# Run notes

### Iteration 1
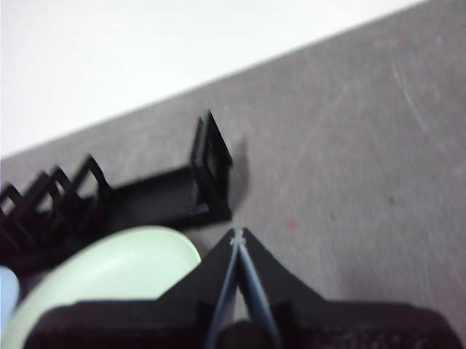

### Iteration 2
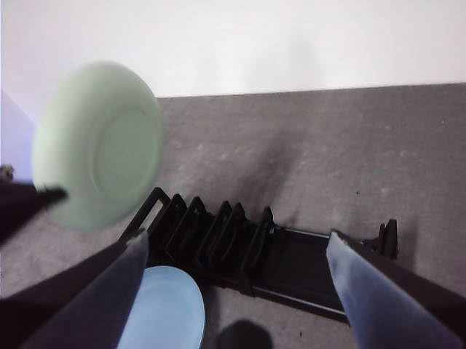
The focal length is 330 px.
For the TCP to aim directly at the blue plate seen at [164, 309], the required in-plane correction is 4.5 inches left and 12.2 inches down.
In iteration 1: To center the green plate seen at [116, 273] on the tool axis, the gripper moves 5.1 inches left and 6.0 inches down.
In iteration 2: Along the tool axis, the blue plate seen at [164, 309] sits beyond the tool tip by 11.3 inches.
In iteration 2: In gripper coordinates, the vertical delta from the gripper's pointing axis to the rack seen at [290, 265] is 9.1 inches down.
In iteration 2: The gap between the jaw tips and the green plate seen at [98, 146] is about 8.7 inches.
